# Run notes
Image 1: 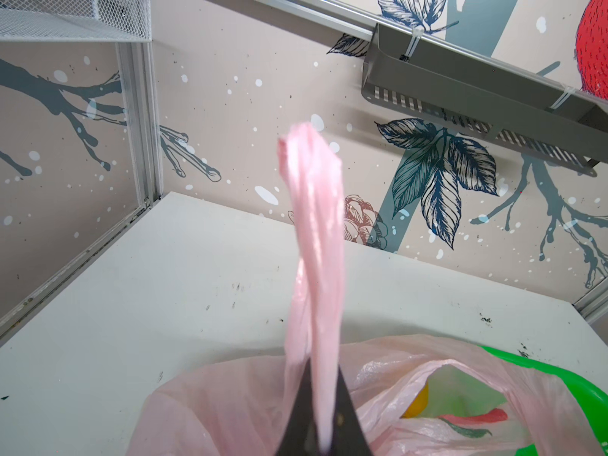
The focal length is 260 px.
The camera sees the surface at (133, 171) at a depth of 59 cm.
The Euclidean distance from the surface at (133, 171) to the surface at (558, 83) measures 85 cm.
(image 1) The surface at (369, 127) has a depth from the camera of 53 cm.
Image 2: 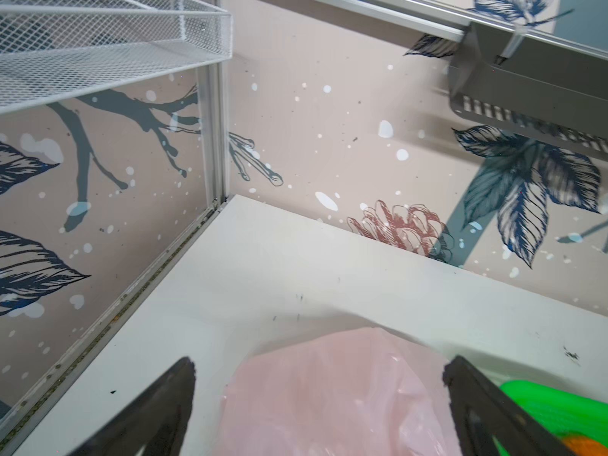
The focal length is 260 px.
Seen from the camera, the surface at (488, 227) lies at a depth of 55 cm.
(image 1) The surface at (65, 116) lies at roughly 41 cm from the camera.
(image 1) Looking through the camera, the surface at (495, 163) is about 54 cm away.
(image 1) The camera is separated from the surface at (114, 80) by 48 cm.
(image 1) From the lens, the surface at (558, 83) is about 41 cm away.
